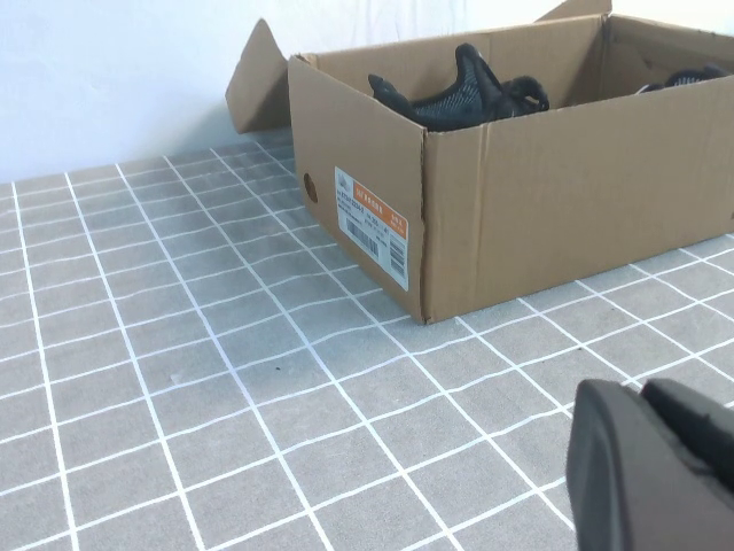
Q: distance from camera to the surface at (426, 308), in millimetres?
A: Close to 430 millimetres.
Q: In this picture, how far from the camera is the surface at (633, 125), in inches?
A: About 16.8 inches.
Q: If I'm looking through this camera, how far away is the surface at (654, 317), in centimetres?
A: Its depth is about 43.7 centimetres.
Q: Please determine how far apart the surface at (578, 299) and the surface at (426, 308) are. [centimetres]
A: I get 10.6 centimetres.
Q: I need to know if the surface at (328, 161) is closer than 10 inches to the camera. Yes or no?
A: no
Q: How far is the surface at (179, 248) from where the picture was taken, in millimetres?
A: I'd estimate 542 millimetres.
